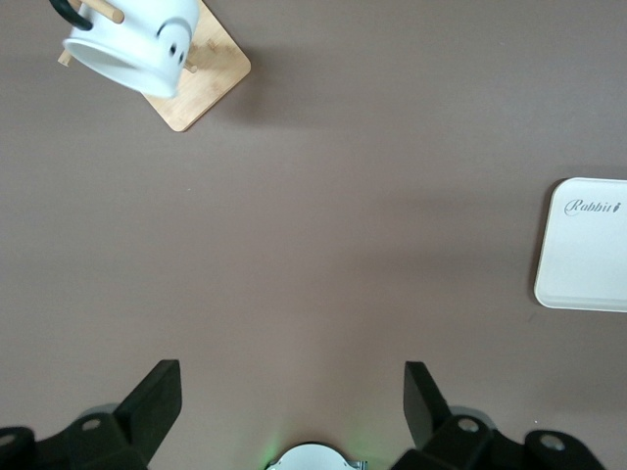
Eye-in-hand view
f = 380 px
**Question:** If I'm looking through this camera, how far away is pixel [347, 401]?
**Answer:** 702 mm

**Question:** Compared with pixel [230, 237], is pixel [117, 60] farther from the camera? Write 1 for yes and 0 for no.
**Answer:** 0

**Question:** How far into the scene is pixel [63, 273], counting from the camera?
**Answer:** 661 mm

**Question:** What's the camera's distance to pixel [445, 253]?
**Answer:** 634 mm

